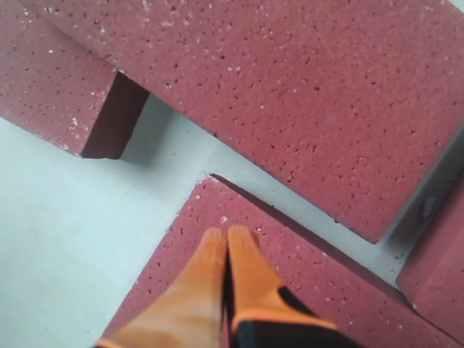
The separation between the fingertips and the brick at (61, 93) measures 16 cm.
